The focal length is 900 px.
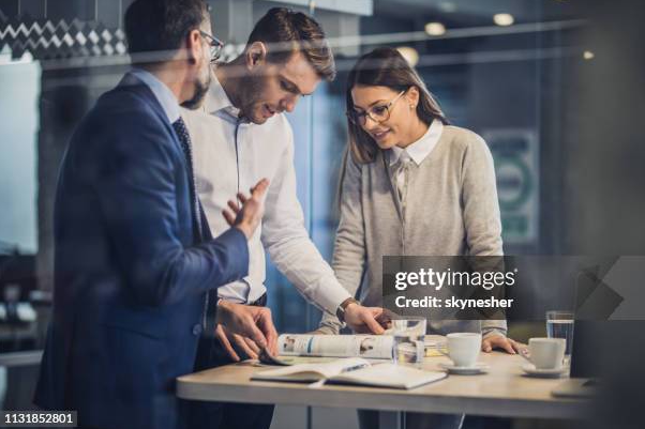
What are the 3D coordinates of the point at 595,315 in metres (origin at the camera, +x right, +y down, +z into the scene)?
(0.66, 0.24, 2.19)

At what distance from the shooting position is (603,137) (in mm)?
2464

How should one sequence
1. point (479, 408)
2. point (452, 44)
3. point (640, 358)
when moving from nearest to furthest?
point (479, 408) → point (640, 358) → point (452, 44)

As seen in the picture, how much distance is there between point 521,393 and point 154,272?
956 millimetres

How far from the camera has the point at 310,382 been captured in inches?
81.6

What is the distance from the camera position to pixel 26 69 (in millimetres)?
3074

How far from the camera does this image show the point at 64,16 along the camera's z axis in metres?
3.05

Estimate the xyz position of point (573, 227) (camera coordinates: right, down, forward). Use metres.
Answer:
(0.70, 0.04, 2.53)

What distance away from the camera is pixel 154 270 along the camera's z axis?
7.52 ft

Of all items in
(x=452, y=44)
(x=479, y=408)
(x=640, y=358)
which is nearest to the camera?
(x=479, y=408)

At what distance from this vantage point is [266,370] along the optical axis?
222 cm

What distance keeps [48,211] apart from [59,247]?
0.27m

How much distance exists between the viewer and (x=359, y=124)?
2789 mm

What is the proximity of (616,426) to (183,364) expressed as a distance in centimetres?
113

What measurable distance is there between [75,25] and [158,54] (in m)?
0.52

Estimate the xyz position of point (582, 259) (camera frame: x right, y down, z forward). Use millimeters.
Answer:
(725, 126, 2517)

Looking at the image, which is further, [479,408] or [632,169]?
[632,169]

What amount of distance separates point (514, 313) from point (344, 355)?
1.84 ft

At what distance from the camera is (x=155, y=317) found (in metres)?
2.39

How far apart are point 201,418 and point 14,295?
92 centimetres

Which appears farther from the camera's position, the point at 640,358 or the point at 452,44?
the point at 452,44

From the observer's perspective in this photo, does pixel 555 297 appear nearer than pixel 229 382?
No

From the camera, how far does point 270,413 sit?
2.81 metres
